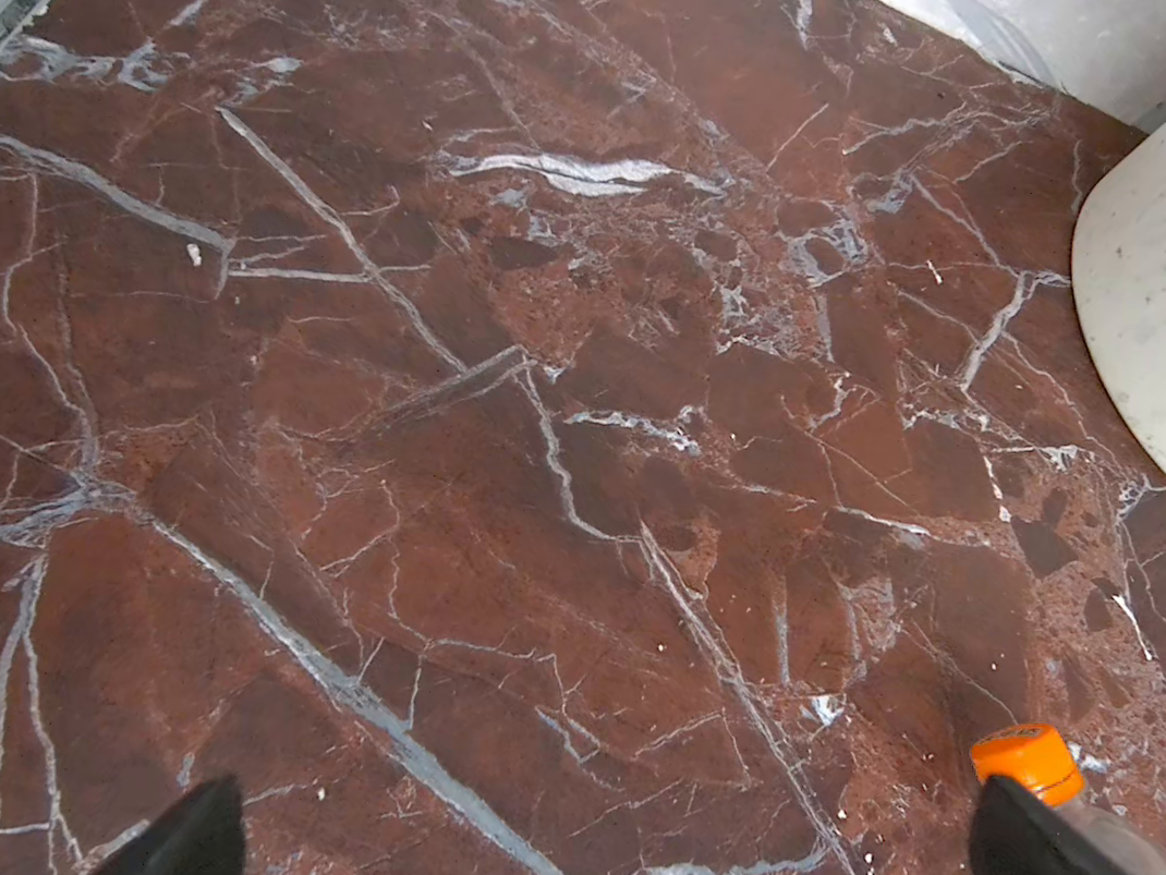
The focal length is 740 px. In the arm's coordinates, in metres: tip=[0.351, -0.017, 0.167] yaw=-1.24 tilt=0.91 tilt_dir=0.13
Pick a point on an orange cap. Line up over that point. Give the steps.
Orange cap: at (1025, 752)
Spot straight below the gripper: (472, 785)
Error right in the image ≈ 0.176 m
Error up in the image ≈ 0.007 m
Image right, in the arm's axes = (cos(yaw), sin(yaw)) = (cos(-1.24), sin(-1.24)) = (0.325, -0.946)
Image up, in the arm's axes = (-sin(yaw), cos(yaw)) = (0.946, 0.325)
Move = error right × image right + error up × image up = 0.176 × (0.325, -0.946) + 0.007 × (0.946, 0.325) = (0.064, -0.164) m
New position = tip + move = (0.351, -0.017) + (0.064, -0.164) = (0.415, -0.181) m
Distance to move = √(0.064² + (-0.164)²) = 0.176 m
Lined up before the move (within 0.02 m)? 0.176 ≥ 0.02, so no
